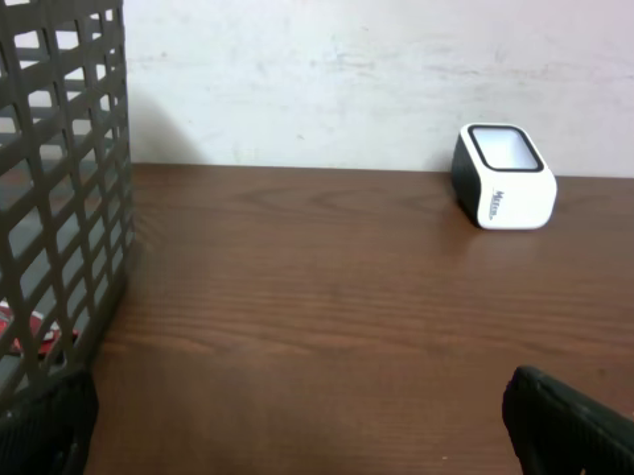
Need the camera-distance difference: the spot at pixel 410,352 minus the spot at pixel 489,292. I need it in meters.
-0.070 m.
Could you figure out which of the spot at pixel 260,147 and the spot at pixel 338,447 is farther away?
The spot at pixel 260,147.
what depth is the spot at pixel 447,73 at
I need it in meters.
0.561 m.
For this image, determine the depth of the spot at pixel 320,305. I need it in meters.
0.370 m.
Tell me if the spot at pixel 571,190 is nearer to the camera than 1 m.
Yep.
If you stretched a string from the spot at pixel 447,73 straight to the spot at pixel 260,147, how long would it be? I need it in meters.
0.263 m.
